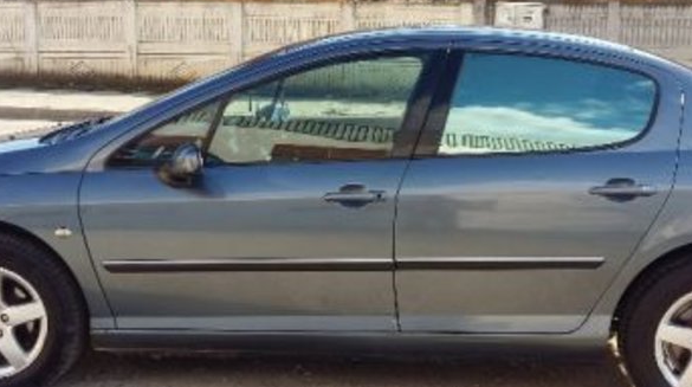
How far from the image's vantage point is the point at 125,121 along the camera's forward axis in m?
4.01

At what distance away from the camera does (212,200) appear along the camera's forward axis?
3.86m

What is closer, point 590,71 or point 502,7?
point 590,71

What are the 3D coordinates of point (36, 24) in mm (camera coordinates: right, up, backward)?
(-5514, 3011, -18855)

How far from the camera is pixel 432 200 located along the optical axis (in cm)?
378

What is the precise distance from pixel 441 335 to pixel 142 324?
113 cm

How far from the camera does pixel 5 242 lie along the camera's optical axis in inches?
155

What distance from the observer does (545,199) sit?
3.76 meters

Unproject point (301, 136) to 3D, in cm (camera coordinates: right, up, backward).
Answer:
(-17, 21, -393)

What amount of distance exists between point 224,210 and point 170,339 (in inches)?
22.1

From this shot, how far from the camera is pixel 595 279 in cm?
381

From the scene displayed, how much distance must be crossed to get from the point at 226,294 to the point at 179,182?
0.45m

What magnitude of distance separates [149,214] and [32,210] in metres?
0.43

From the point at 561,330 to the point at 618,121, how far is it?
0.80 m

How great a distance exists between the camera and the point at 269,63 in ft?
13.2

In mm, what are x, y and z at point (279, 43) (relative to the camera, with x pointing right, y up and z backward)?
(-1172, 2664, -18664)

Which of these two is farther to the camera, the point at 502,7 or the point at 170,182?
the point at 502,7

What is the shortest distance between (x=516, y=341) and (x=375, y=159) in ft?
2.81

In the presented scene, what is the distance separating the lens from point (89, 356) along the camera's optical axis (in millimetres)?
4493

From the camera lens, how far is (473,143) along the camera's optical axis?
3852 millimetres

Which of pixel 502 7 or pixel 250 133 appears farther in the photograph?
pixel 502 7
